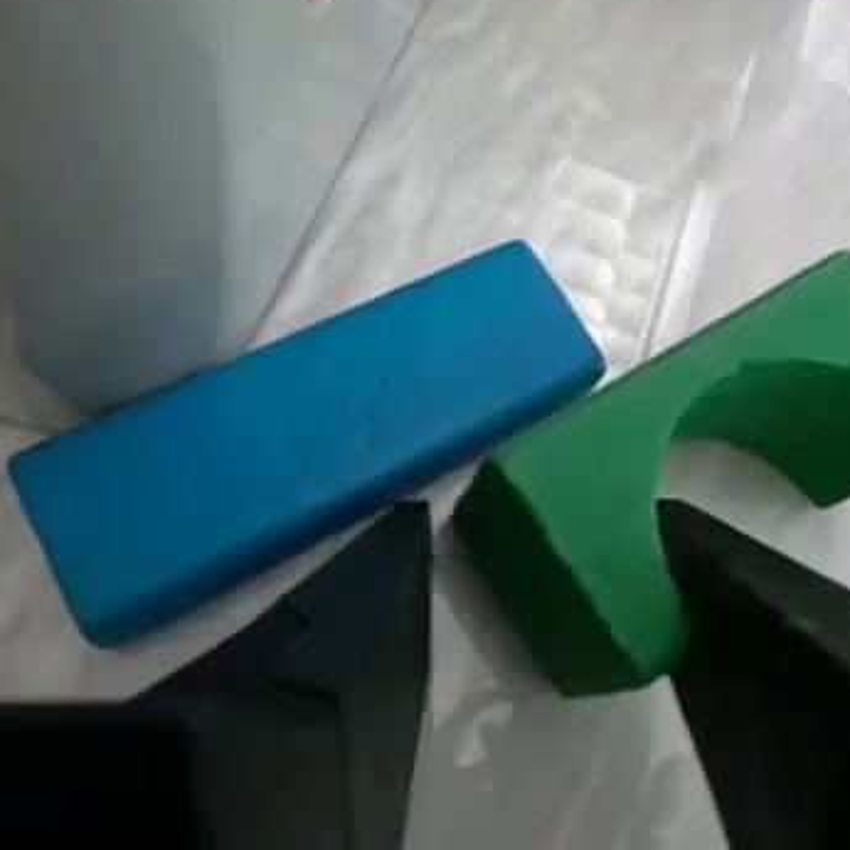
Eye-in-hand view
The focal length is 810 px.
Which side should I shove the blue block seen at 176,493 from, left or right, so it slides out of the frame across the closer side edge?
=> right
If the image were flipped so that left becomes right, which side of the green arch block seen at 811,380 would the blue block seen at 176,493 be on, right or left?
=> right
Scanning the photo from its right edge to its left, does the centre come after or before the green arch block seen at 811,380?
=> after
